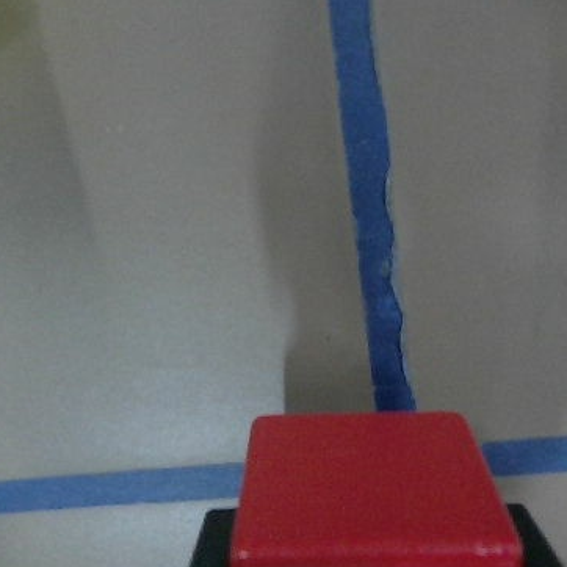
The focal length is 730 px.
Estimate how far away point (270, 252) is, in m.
0.172
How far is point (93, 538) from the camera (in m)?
0.200
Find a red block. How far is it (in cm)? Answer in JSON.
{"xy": [378, 550], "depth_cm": 12.3}
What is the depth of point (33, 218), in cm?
17.5
